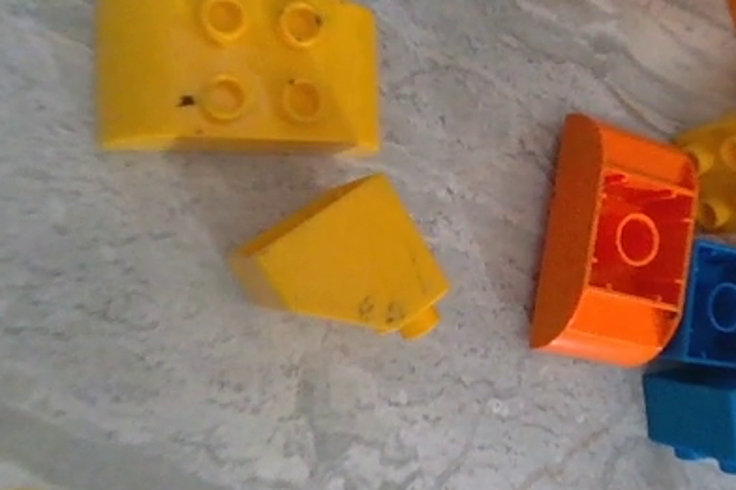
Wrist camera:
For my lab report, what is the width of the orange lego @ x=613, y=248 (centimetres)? Side to side, the width of the orange lego @ x=613, y=248 is about 3.7 cm.
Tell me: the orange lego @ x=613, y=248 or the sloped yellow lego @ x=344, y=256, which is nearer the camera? Between the sloped yellow lego @ x=344, y=256 and the orange lego @ x=613, y=248, the nearer to the camera turns out to be the sloped yellow lego.
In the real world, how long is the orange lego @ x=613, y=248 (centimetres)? The object referred to as the orange lego @ x=613, y=248 is roughly 5.9 cm long.
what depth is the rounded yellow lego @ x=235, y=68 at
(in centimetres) The rounded yellow lego @ x=235, y=68 has a depth from the camera of 15.0 cm.
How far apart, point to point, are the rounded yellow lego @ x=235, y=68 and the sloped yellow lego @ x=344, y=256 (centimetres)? The rounded yellow lego @ x=235, y=68 and the sloped yellow lego @ x=344, y=256 sit about 4.4 cm from each other.
